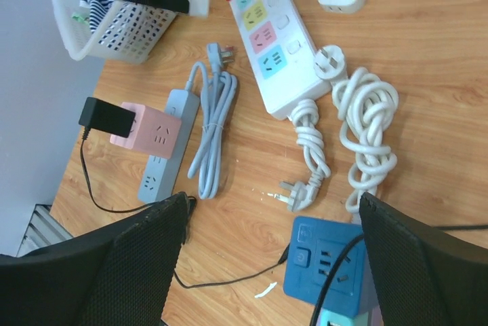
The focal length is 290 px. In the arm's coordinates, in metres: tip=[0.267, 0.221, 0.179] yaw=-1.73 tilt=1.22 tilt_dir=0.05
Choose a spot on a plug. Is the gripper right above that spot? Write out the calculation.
Plug: pixel (330, 66)
Spot straight below the gripper: (362, 223)
Gap right in the picture ≈ -0.007 m
Gap up in the picture ≈ 0.152 m
Picture right, in the arm's axes = (cos(yaw), sin(yaw)) = (cos(-1.73), sin(-1.73)) = (-0.159, -0.987)
Picture up, in the arm's axes = (-sin(yaw), cos(yaw)) = (0.987, -0.159)
Move = gap right × picture right + gap up × picture up = -0.007 × (-0.159, -0.987) + 0.152 × (0.987, -0.159) = (0.151, -0.017) m
Target = tip + move = (0.267, 0.221) + (0.151, -0.017) = (0.418, 0.204) m
Length of the move = √(0.151² + (-0.017)²) = 0.152 m
Lined up (within 0.02 m)? 0.152 ≥ 0.02, so no
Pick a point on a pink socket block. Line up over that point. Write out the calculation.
Pink socket block: pixel (152, 137)
Spot straight below the gripper: (362, 223)
Gap right in the picture ≈ -0.247 m
Gap up in the picture ≈ 0.114 m
Picture right, in the arm's axes = (cos(yaw), sin(yaw)) = (cos(-1.73), sin(-1.73)) = (-0.159, -0.987)
Picture up, in the arm's axes = (-sin(yaw), cos(yaw)) = (0.987, -0.159)
Move = gap right × picture right + gap up × picture up = -0.247 × (-0.159, -0.987) + 0.114 × (0.987, -0.159) = (0.152, 0.226) m
Target = tip + move = (0.267, 0.221) + (0.152, 0.226) = (0.419, 0.447) m
Length of the move = √(0.152² + 0.226²) = 0.272 m
Lined up to begin with (within 0.02 m)? 0.272 ≥ 0.02, so no
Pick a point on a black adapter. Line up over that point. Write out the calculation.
Black adapter: pixel (106, 118)
Spot straight below the gripper: (362, 223)
Gap right in the picture ≈ -0.259 m
Gap up in the picture ≈ 0.122 m
Picture right, in the arm's axes = (cos(yaw), sin(yaw)) = (cos(-1.73), sin(-1.73)) = (-0.159, -0.987)
Picture up, in the arm's axes = (-sin(yaw), cos(yaw)) = (0.987, -0.159)
Move = gap right × picture right + gap up × picture up = -0.259 × (-0.159, -0.987) + 0.122 × (0.987, -0.159) = (0.162, 0.236) m
Target = tip + move = (0.267, 0.221) + (0.162, 0.236) = (0.429, 0.457) m
Length of the move = √(0.162² + 0.236²) = 0.286 m
Lined up to begin with (within 0.02 m)? 0.286 ≥ 0.02, so no
